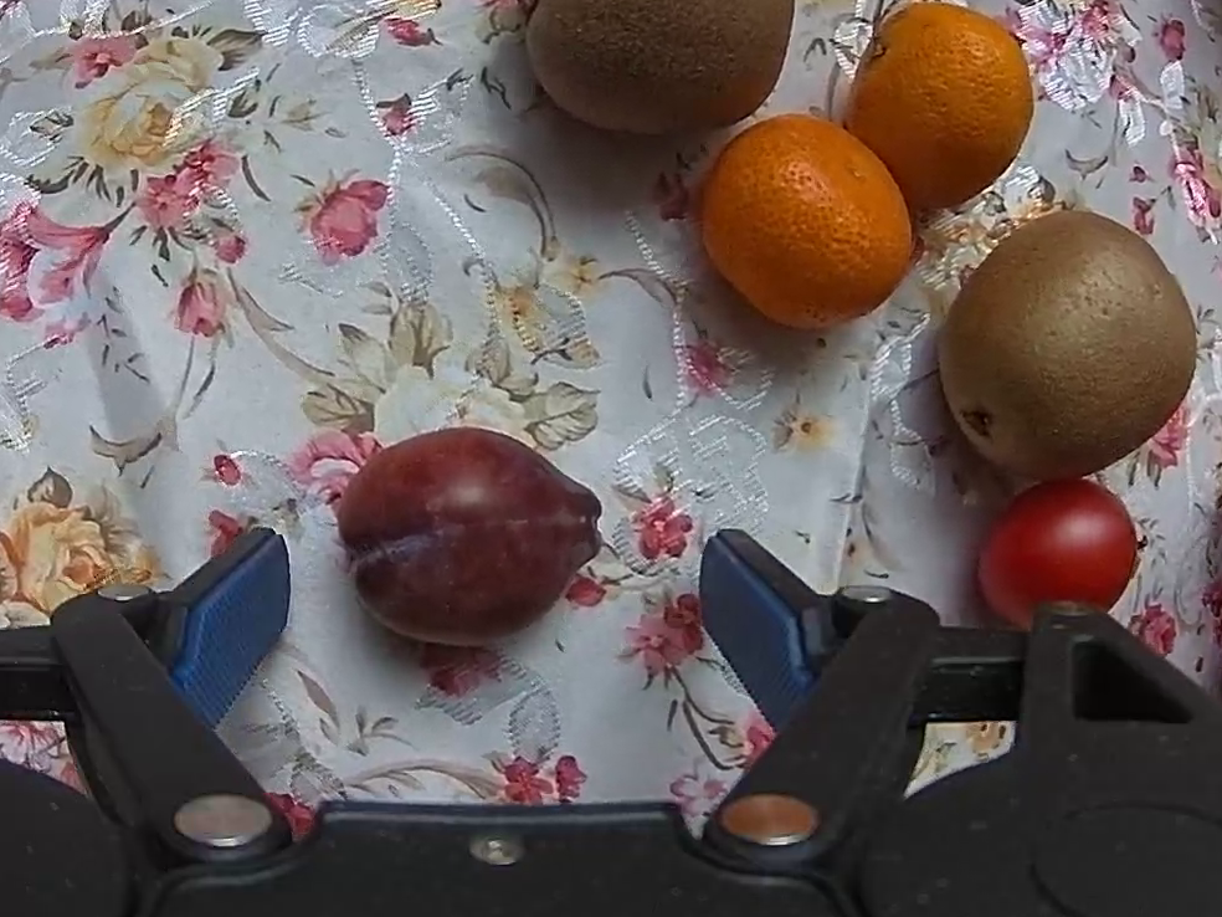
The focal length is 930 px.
Prompt: how far away is the plum from the camera in this shot
Response: 13.7 cm

Prompt: Set the gripper width for the plum: how wide is it?
Response: 3.7 cm

